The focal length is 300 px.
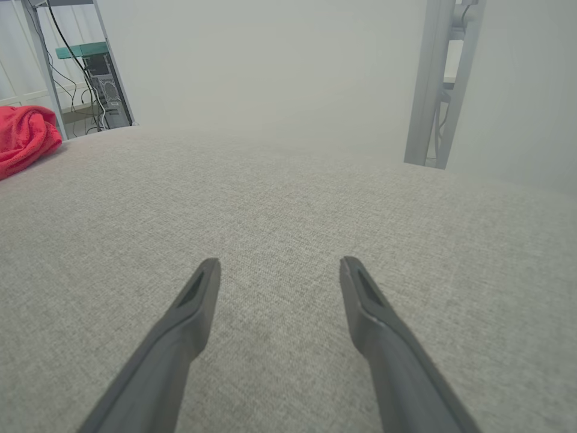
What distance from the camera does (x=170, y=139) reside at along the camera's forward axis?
0.410 metres

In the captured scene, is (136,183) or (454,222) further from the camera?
(136,183)

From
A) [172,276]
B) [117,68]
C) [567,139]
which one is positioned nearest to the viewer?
[172,276]

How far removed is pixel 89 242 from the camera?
0.644 feet

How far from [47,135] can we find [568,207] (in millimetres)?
518

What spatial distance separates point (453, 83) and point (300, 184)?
37.7cm

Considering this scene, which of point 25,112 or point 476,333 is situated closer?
point 476,333

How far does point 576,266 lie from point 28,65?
2.875m

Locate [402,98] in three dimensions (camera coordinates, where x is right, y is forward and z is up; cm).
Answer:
(19.9, 52.3, 20.4)

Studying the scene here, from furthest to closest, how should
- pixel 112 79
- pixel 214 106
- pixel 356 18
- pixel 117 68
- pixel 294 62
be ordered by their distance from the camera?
pixel 112 79 > pixel 117 68 > pixel 214 106 > pixel 294 62 > pixel 356 18

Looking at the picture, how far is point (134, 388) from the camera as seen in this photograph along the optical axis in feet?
0.195

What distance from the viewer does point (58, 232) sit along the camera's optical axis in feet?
0.685

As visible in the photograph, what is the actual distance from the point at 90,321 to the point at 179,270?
0.049 meters

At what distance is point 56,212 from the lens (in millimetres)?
235

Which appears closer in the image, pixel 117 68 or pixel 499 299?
pixel 499 299

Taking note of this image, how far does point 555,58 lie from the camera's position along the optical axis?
0.390m

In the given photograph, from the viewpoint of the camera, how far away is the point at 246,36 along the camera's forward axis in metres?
0.645

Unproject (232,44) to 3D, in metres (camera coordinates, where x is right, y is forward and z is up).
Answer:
(-0.128, 0.678, 0.399)

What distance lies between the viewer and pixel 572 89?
1.289ft

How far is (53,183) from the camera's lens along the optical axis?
29.0 cm

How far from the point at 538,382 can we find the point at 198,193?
0.785 feet

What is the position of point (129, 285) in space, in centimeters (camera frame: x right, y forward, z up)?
(-8.7, 15.9, -3.8)

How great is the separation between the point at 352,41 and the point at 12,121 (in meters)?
0.519
